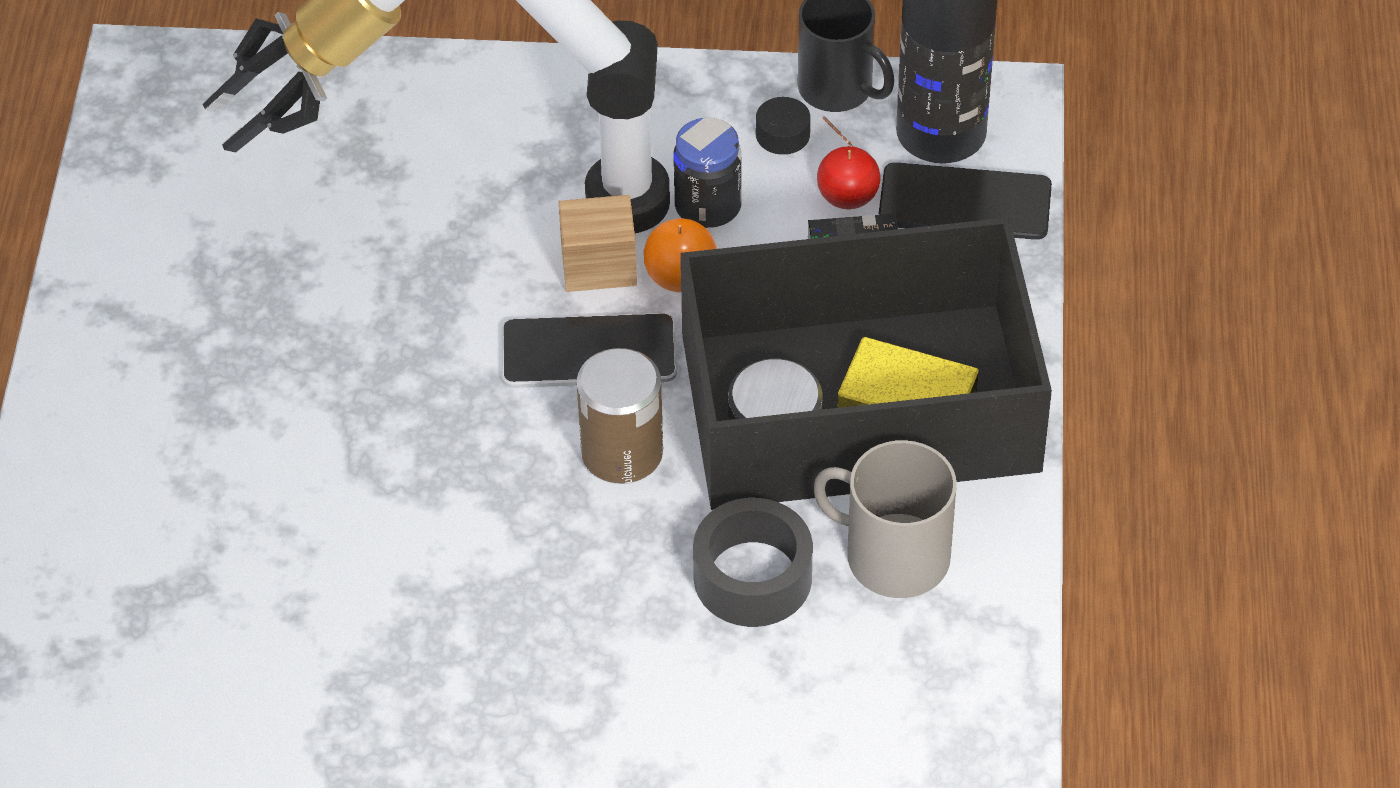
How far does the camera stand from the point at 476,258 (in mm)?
3279

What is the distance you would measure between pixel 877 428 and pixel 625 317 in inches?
12.19

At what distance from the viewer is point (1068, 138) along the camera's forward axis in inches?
165.41

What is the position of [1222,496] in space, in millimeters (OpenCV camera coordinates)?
(581, 114, 3872)

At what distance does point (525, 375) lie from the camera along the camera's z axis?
3182 mm

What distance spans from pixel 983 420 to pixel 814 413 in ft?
0.502

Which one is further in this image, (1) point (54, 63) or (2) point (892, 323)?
(1) point (54, 63)

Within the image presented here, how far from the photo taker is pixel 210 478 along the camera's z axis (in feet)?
10.252

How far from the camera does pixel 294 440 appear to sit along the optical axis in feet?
10.334

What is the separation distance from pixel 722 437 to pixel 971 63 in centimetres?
47.5

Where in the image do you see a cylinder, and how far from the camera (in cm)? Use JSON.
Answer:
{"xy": [783, 125], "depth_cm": 334.3}

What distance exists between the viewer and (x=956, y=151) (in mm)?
3335

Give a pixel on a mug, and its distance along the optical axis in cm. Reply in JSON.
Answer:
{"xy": [839, 55], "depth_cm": 332.5}

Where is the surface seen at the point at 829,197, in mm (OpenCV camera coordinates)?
(122, -186, 3286)

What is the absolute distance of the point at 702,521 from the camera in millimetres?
3031

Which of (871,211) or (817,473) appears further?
(871,211)

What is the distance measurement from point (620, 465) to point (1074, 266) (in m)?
1.133

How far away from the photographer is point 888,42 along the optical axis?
4302 mm

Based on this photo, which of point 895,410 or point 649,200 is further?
point 649,200
